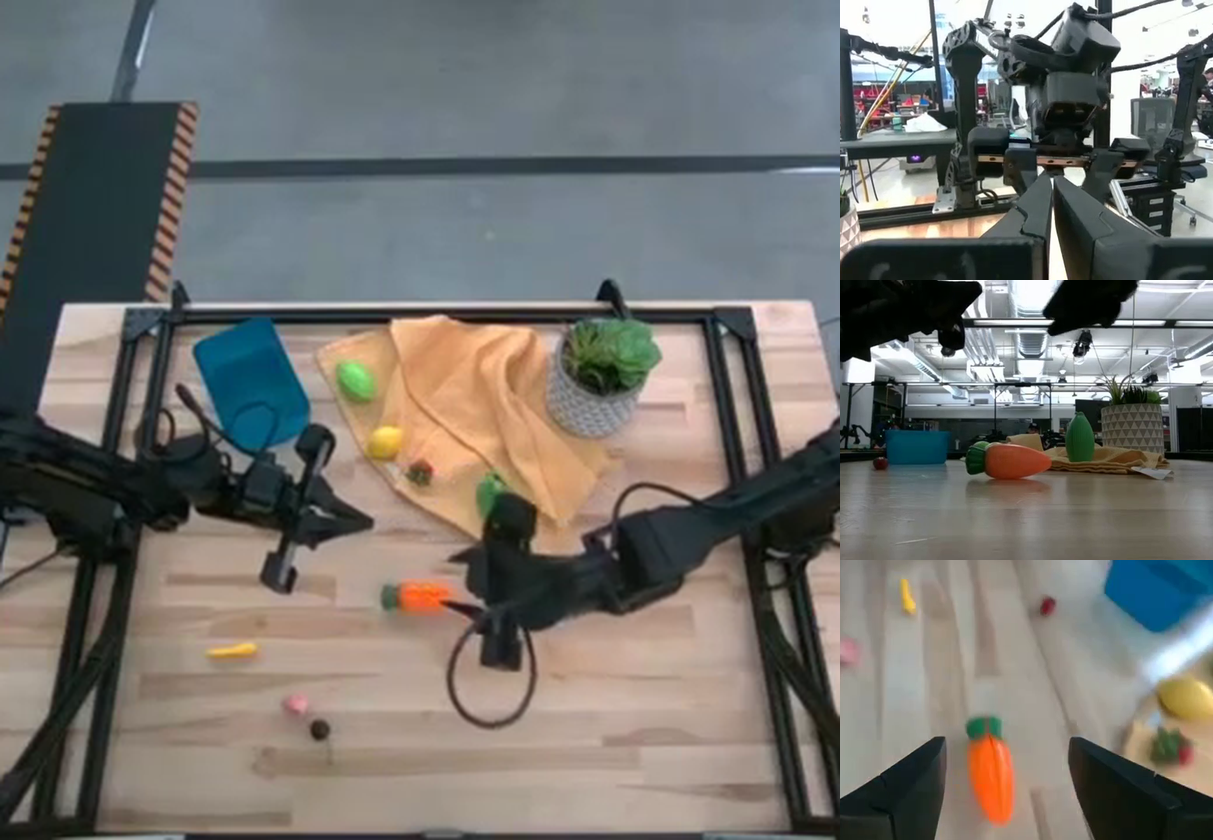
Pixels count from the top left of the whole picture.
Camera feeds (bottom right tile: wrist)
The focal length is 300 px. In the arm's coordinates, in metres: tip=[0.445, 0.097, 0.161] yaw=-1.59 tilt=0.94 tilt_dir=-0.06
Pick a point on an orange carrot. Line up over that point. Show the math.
Orange carrot: at (991, 770)
Where the gripper would land: (987, 830)
Gap right in the image ≈ 0.000 m
Gap up in the image ≈ 0.040 m
Image right, in the arm's axes = (cos(yaw), sin(yaw)) = (cos(-1.59), sin(-1.59)) = (-0.019, -1.000)
Image up, in the arm's axes = (-sin(yaw), cos(yaw)) = (1.000, -0.019)
Move = gap right × image right + gap up × image up = 0.000 × (-0.019, -1.000) + 0.040 × (1.000, -0.019) = (0.040, -0.001) m
Goal = tip + move = (0.445, 0.097) + (0.040, -0.001) = (0.485, 0.096) m
Length of the move = √(0.040² + (-0.001)²) = 0.040 m
Lined up before the move (within 0.02 m)? 0.040 ≥ 0.02, so no
